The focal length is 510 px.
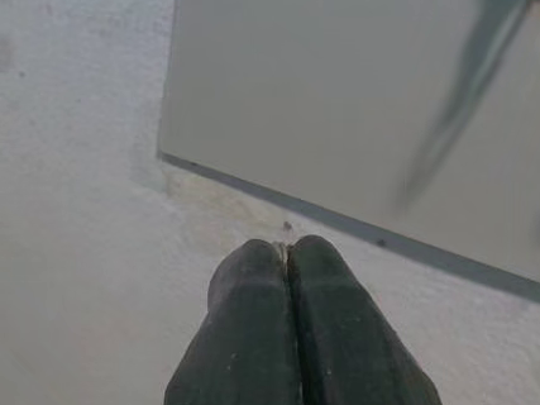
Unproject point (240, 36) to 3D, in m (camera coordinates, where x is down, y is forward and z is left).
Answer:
(-0.085, 0.268, 0.015)

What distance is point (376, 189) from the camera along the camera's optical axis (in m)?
0.256

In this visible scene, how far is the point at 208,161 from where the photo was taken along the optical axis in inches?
11.72

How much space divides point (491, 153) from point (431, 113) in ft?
0.102

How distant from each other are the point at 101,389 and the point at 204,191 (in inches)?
8.09

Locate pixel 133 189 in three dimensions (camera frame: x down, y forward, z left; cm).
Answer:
(-0.9, 32.8, 8.9)

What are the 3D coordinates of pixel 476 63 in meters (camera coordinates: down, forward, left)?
(-0.058, 0.223, -0.086)

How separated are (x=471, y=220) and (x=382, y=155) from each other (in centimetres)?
5.1

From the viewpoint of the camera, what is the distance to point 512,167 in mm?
226

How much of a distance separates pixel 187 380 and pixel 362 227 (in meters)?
0.211

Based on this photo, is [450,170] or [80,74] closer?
[450,170]

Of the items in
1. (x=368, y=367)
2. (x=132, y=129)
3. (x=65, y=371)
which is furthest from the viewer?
(x=65, y=371)

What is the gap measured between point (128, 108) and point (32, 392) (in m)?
0.295

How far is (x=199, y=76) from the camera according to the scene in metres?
0.285

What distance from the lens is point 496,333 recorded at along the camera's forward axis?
248 millimetres

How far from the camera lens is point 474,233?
0.240 metres

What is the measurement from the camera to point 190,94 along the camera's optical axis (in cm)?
29.1

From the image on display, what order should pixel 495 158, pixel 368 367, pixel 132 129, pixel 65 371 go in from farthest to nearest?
1. pixel 65 371
2. pixel 132 129
3. pixel 495 158
4. pixel 368 367

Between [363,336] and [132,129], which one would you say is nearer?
[363,336]

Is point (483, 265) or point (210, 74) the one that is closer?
point (483, 265)

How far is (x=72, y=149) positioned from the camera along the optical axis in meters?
0.344

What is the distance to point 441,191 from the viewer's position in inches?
9.53
